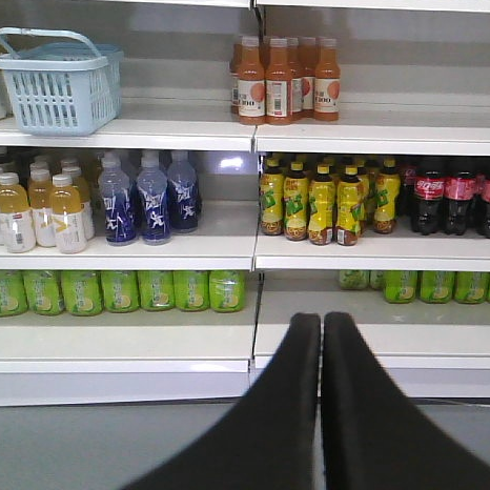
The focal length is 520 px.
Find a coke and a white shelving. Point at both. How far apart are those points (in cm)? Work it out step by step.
Coke: at (430, 180), depth ~ 135.9 cm
White shelving: at (222, 243), depth ~ 134.1 cm
Gap across the image ~ 56.4 cm
Depth gap = 135.9 - 134.1 = 1.8 cm
Distance = sqrt(gap across the image**2 + depth gap**2) = sqrt(56.4**2 + 1.8**2) = 56.4 cm
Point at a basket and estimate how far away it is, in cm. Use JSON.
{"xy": [63, 85], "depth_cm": 104.6}
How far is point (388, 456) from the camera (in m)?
0.065
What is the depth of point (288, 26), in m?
1.405
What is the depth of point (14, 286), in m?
1.419
